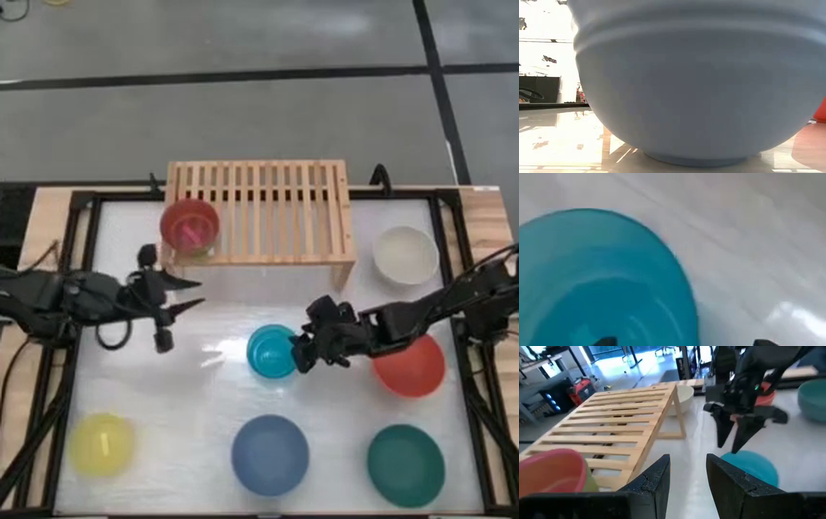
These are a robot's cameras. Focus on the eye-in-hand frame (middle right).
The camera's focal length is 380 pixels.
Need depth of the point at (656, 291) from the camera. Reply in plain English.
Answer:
The point at (656, 291) lies at roughly 17.8 cm from the camera.
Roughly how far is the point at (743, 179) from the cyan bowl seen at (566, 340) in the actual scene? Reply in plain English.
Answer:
The distance from the point at (743, 179) to the cyan bowl seen at (566, 340) is 12.3 cm.
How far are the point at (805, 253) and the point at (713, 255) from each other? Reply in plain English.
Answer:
A string stretched from the point at (805, 253) to the point at (713, 255) would measure 4.3 cm.
